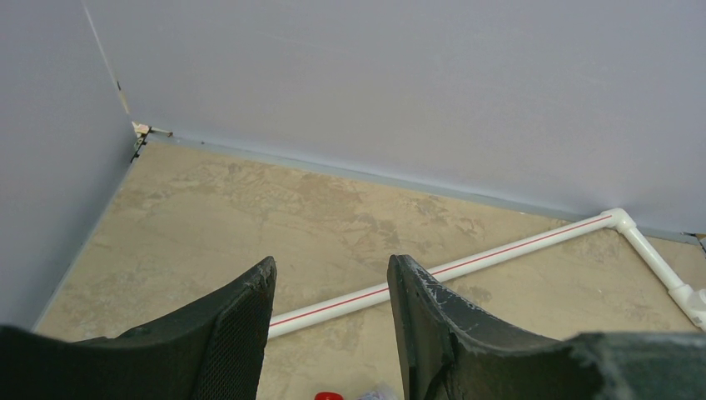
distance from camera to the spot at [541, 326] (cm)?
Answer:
About 55.7 centimetres from the camera.
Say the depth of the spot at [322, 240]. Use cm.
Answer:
Depth: 56.2 centimetres.
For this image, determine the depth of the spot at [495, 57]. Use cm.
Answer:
Roughly 45.7 centimetres from the viewpoint.
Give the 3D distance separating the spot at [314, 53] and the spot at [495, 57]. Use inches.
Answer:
Roughly 9.3 inches in a straight line.
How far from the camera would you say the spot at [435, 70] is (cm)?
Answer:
48.0 centimetres.
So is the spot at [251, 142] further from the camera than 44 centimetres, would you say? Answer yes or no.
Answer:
yes
